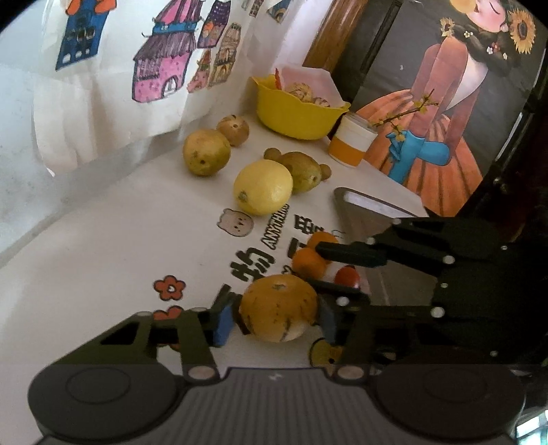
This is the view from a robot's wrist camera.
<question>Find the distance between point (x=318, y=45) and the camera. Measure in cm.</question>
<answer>Approximately 48.2 centimeters</answer>
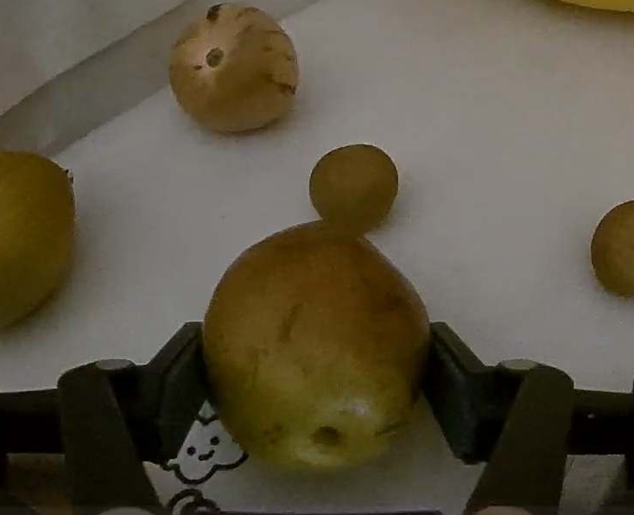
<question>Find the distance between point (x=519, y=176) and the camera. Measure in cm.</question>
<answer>Approximately 21.1 centimeters</answer>
